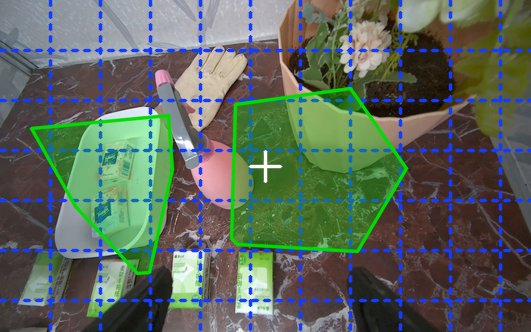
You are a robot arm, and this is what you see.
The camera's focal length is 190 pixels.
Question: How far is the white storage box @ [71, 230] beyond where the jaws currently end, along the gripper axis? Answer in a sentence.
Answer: Measured along the approach axis, the fingertips are short of the white storage box @ [71, 230] by 17.2 centimetres.

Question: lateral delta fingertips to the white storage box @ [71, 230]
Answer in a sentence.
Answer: I need to move sideways to line up with the white storage box @ [71, 230], and the move is 32.0 centimetres left.

